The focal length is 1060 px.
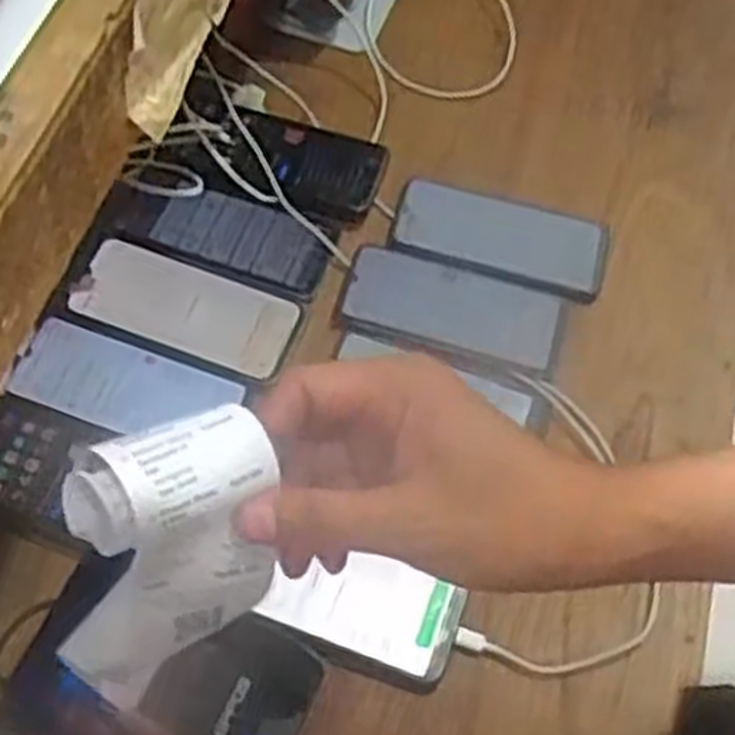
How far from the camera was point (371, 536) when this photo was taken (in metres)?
0.360

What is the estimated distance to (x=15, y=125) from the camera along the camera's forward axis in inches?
13.33

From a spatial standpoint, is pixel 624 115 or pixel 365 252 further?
pixel 624 115

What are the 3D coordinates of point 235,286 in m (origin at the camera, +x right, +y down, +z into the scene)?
(-0.098, -0.059, 0.789)

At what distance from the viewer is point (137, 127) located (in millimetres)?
414

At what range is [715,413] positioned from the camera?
781 mm

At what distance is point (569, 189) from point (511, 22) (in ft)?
0.565

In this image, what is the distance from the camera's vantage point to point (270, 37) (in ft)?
3.079

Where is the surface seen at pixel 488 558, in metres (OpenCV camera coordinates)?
(0.041, 0.065, 0.361)

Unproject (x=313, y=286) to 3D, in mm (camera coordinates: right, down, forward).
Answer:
(-40, -59, 795)

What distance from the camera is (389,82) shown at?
947 millimetres

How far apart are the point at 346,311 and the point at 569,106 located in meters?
0.306

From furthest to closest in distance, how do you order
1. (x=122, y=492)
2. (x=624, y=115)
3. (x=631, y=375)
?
(x=624, y=115)
(x=631, y=375)
(x=122, y=492)

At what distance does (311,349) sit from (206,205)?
0.495 feet

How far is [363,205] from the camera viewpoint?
0.827m

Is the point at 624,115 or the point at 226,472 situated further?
the point at 624,115

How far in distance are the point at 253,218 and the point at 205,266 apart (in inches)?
2.32

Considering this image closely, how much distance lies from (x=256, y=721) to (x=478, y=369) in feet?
1.019

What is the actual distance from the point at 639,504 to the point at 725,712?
24.7 centimetres

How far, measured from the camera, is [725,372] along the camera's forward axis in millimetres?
791

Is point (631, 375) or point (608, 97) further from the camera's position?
point (608, 97)

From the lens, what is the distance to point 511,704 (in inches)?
25.81

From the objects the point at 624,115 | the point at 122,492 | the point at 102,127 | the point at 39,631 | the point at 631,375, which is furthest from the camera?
the point at 624,115
